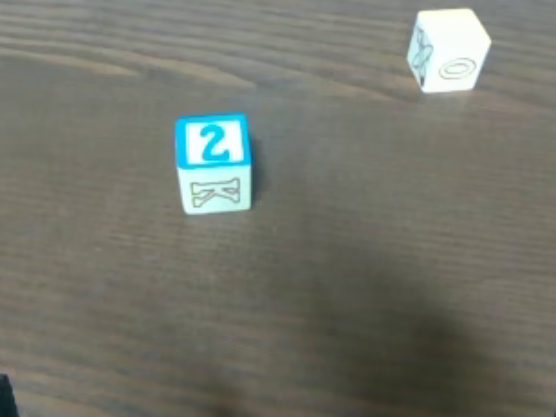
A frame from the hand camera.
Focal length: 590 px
- Determine the distance from the spot at pixel (399, 217) to the spot at pixel (378, 51). I need it in centimetres. Reply in plain English.
- The spot at pixel (399, 217) and the spot at pixel (378, 51) are 11.5 cm apart.
- What distance separates the spot at pixel (242, 287) from the spot at pixel (47, 318)? I need it in centimetres. Reply in plain English.
- The straight-line distance between the spot at pixel (242, 287) and the spot at pixel (47, 318) is 7.6 cm.
- Are the camera and the spot at pixel (47, 318) separated by more than 10 cm?
- Yes.
- The spot at pixel (399, 217) — depth? I need it in centimetres. Reply in plain English.
- The spot at pixel (399, 217) has a depth from the camera of 26.0 cm.
- What is the distance between the spot at pixel (33, 157) and the spot at pixel (372, 320), measured point to point? I need it in centimetres. Reply in plain English.
- Measured point to point, the spot at pixel (33, 157) and the spot at pixel (372, 320) are 17.1 cm apart.
- Depth of the spot at pixel (372, 320) from the viewer? I need it in centimetres. Reply in plain English.
- Looking through the camera, the spot at pixel (372, 320) is about 22.9 cm away.
